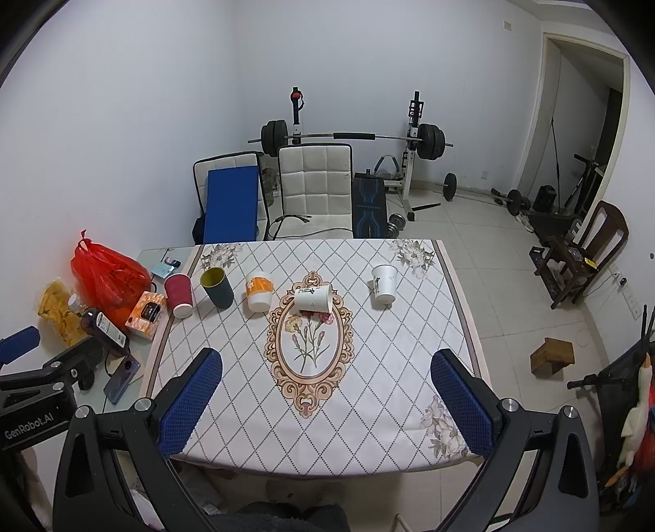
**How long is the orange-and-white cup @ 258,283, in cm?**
11.2 cm end to end.

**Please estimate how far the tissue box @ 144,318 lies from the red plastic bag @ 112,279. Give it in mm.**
My estimate is 171 mm.

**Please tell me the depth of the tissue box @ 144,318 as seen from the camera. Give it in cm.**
Depth: 59.2 cm.

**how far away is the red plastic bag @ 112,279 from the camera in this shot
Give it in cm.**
It's 57.4 cm away.

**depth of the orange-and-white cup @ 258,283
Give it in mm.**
Its depth is about 646 mm.

